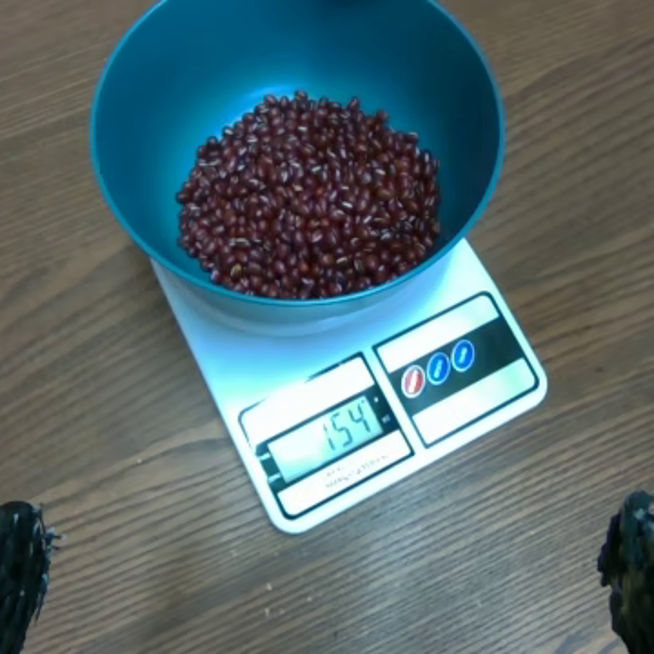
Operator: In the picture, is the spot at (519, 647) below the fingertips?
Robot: yes
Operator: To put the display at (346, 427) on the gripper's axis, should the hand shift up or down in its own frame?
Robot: down
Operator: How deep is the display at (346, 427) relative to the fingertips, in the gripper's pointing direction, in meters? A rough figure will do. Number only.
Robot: 0.17
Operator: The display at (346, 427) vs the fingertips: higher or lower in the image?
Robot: higher
